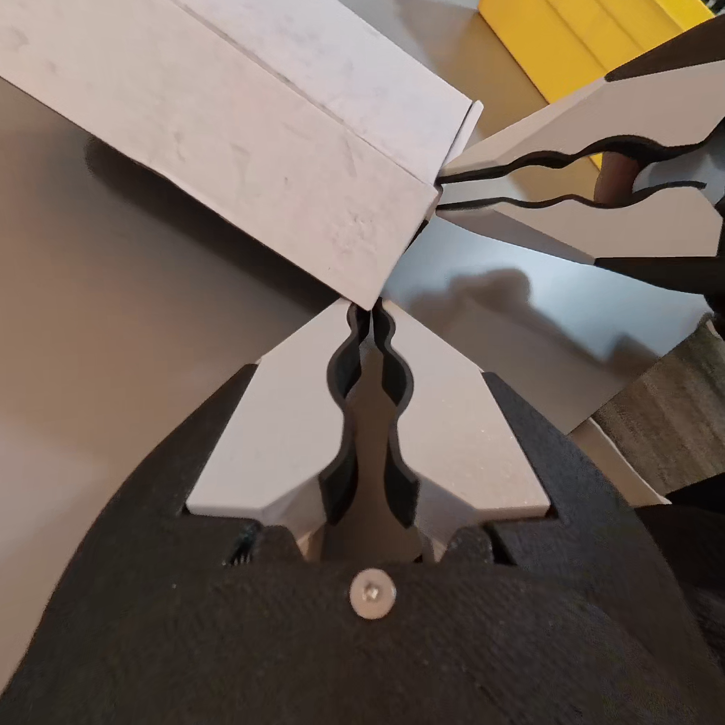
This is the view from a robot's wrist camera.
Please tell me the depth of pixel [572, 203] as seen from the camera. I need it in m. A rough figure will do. It's roughly 0.13 m from the lens.
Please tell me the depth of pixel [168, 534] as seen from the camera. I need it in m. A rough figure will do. It's roughly 0.06 m from the lens.
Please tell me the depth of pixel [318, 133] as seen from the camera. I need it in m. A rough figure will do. It's roughly 0.12 m from the lens.
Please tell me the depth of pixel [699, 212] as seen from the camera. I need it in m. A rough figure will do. It's roughly 0.13 m from the lens.
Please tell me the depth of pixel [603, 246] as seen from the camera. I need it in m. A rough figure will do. It's roughly 0.14 m from the lens.
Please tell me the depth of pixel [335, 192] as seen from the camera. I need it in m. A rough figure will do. It's roughly 0.12 m from the lens.
